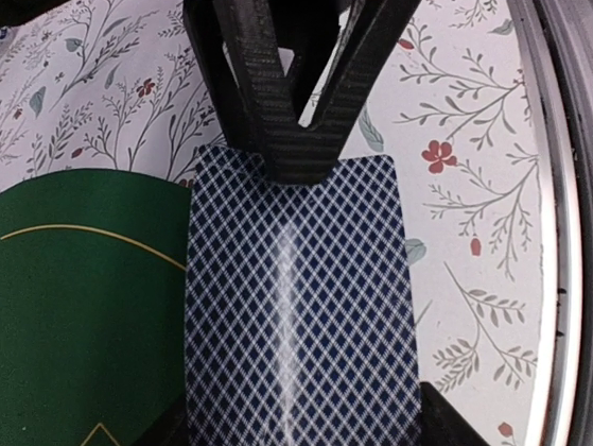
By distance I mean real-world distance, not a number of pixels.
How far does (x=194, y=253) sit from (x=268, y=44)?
53mm

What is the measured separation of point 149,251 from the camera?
6.87 inches

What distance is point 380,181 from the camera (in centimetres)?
10.0

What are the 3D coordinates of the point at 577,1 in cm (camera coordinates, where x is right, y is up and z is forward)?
(22.8, 18.1, 19.3)

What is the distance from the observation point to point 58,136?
0.214 meters

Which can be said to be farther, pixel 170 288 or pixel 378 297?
pixel 170 288

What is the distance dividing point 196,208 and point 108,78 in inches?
7.75

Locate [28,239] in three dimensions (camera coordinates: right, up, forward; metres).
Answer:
(-0.173, -0.011, 0.189)

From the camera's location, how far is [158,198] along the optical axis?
183mm

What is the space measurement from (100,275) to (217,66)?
0.124m

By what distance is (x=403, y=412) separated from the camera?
78 mm

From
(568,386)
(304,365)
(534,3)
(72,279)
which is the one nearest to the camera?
(304,365)

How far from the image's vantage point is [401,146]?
0.174 metres

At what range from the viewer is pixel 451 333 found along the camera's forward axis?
5.68 inches

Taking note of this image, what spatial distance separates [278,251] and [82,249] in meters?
0.148

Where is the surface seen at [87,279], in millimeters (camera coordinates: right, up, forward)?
(-115, -31, 175)

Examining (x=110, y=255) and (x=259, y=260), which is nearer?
(x=259, y=260)

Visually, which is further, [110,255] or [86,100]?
[86,100]

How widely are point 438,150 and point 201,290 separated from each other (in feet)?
0.455

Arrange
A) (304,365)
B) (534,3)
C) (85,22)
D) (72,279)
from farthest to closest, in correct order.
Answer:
(85,22)
(534,3)
(72,279)
(304,365)

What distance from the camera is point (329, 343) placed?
8.4cm

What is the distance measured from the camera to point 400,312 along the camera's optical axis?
8.7 centimetres
